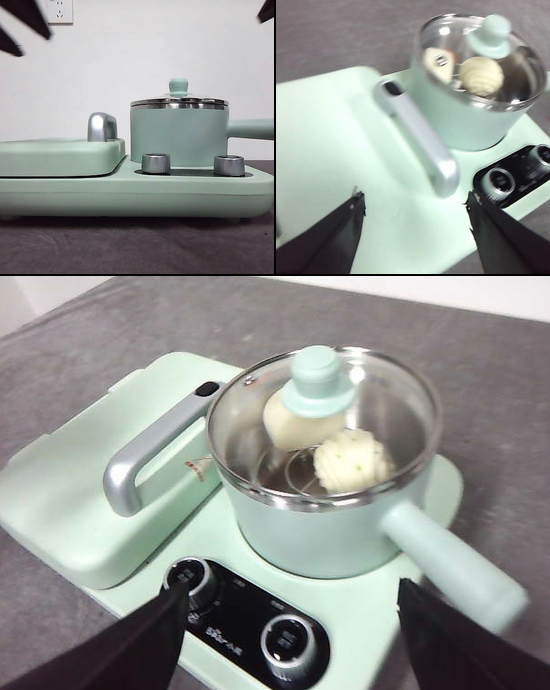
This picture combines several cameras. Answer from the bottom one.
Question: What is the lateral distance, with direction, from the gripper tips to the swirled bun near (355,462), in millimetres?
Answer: That's 43 millimetres to the right.

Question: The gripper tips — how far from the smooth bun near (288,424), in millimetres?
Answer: Looks like 217 millimetres.

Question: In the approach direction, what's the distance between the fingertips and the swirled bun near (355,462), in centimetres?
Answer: It's 16.8 centimetres.

